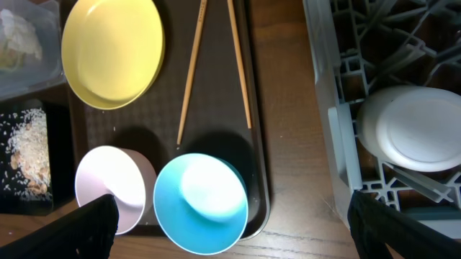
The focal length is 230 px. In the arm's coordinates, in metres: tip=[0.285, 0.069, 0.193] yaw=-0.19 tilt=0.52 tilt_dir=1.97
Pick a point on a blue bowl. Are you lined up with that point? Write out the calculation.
Blue bowl: pixel (200, 212)
Where the gripper would land: (279, 157)
Error right in the image ≈ -0.104 m
Error up in the image ≈ -0.079 m
Image right, in the arm's axes = (cos(yaw), sin(yaw)) = (cos(-0.19), sin(-0.19)) = (0.982, -0.189)
Image up, in the arm's axes = (-sin(yaw), cos(yaw)) = (0.189, 0.982)
Move = error right × image right + error up × image up = -0.104 × (0.982, -0.189) + (-0.079) × (0.189, 0.982) = (-0.117, -0.058) m
Goal = tip + move = (0.285, 0.069) + (-0.117, -0.058) = (0.168, 0.011) m
Length of the move = √((-0.117)² + (-0.058)²) = 0.131 m
Lined up (within 0.02 m)? 0.131 ≥ 0.02, so no
